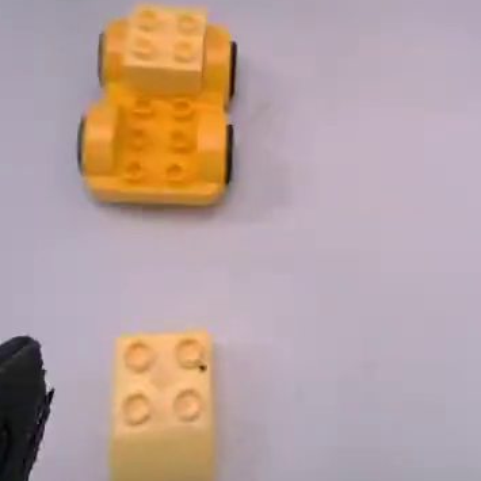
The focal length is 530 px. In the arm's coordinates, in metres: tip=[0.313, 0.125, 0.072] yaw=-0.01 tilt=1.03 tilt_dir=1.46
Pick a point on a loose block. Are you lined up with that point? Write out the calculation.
Loose block: pixel (163, 408)
Where the gripper would land if lowered vertically: (248, 437)
Error right in the image ≈ -0.029 m
Error up in the image ≈ 0.006 m
Image right, in the arm's axes = (cos(yaw), sin(yaw)) = (cos(-0.01), sin(-0.01)) = (1.000, -0.010)
Image up, in the arm's axes = (-sin(yaw), cos(yaw)) = (0.010, 1.000)
Move = error right * image right + error up * image up = -0.029 * (1.000, -0.010) + 0.006 * (0.010, 1.000) = (-0.029, 0.006) m
New position = tip + move = (0.313, 0.125) + (-0.029, 0.006) = (0.284, 0.131) m
Length of the move = sqrt((-0.029)^2 + 0.006^2) = 0.030 m
Lined up (within 0.02 m)? 0.030 >= 0.02, so no
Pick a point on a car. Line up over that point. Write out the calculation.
Car: pixel (160, 109)
Where the gripper would land if lowered vertically: (248, 437)
Error right in the image ≈ -0.045 m
Error up in the image ≈ 0.124 m
Image right, in the arm's axes = (cos(yaw), sin(yaw)) = (cos(-0.01), sin(-0.01)) = (1.000, -0.010)
Image up, in the arm's axes = (-sin(yaw), cos(yaw)) = (0.010, 1.000)
Move = error right * image right + error up * image up = -0.045 * (1.000, -0.010) + 0.124 * (0.010, 1.000) = (-0.044, 0.124) m
New position = tip + move = (0.313, 0.125) + (-0.044, 0.124) = (0.269, 0.249) m
Length of the move = sqrt((-0.044)^2 + 0.124^2) = 0.132 m
Lined up already (within 0.02 m)? 0.132 >= 0.02, so no
